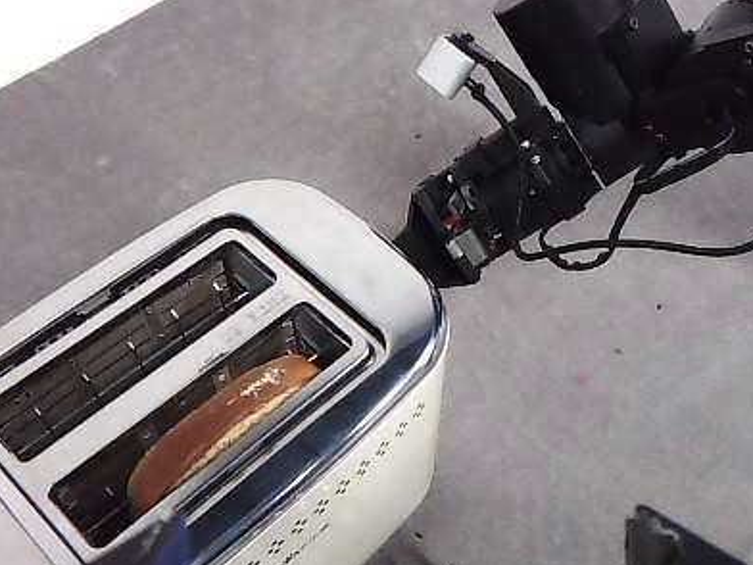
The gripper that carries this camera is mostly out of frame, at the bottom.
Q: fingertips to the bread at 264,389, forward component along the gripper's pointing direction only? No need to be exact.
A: ~24 centimetres
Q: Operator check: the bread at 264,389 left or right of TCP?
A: Left
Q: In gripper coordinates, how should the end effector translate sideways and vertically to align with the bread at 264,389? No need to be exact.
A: 6 centimetres to the left and 7 centimetres down
